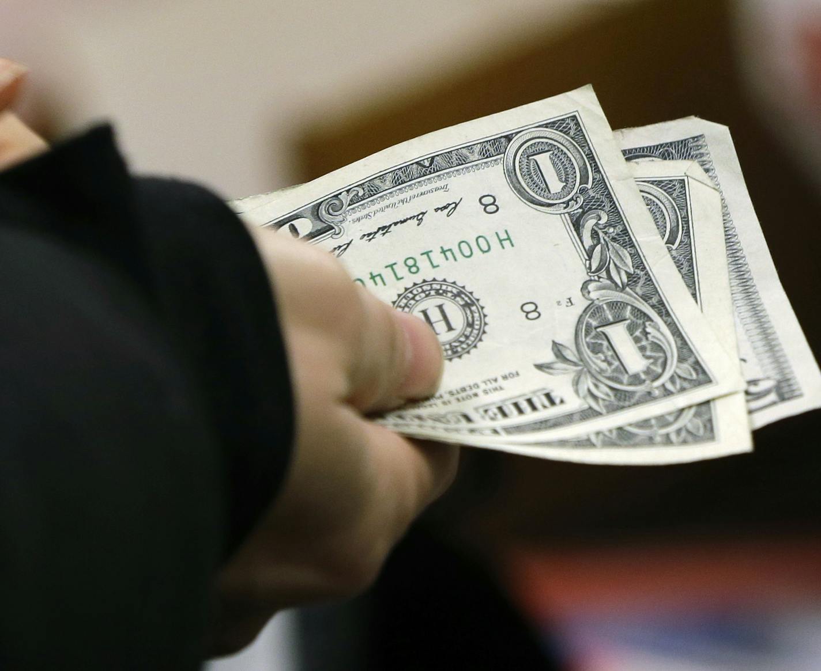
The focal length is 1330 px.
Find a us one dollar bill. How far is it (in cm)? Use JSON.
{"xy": [518, 272], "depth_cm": 26.0}
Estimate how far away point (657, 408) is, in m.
0.243
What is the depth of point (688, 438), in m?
0.237
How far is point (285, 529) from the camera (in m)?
0.201
